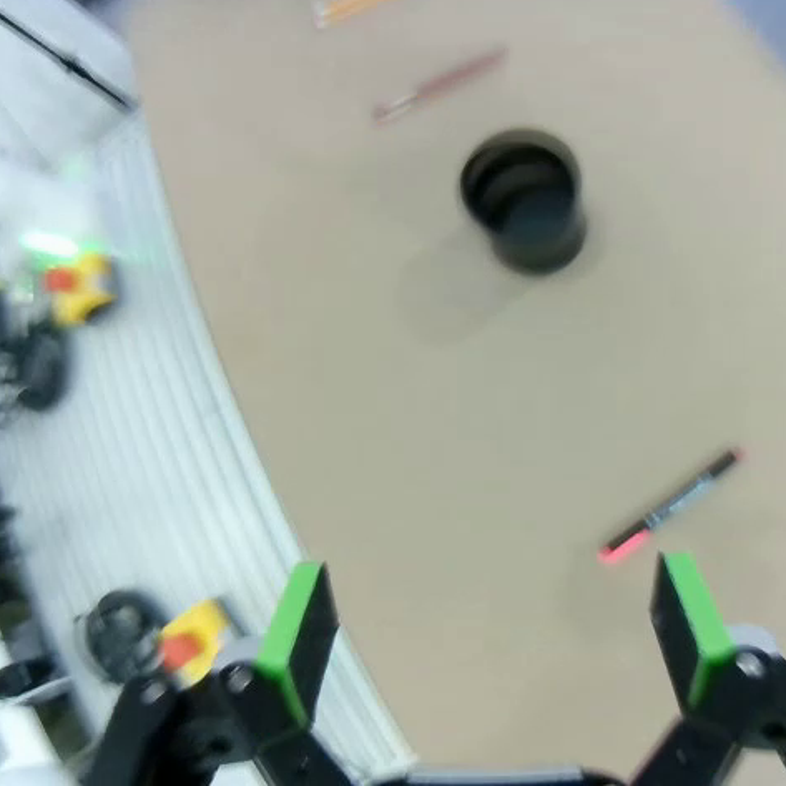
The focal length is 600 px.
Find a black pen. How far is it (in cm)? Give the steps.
Pixel: (700, 486)
Opposite edges: (601, 560), (740, 454)
Size in the image = sqrt((740 - 601)**2 + (560 - 454)**2) = 175 px
Actual size ~ 13.4 cm
Depth = focal length * actual size / size in the image = 600 * 13.4 / 175 = 45.9 cm
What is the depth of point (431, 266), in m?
0.498
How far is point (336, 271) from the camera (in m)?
0.515
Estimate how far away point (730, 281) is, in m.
0.450
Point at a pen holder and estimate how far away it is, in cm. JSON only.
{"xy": [522, 175], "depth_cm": 45.4}
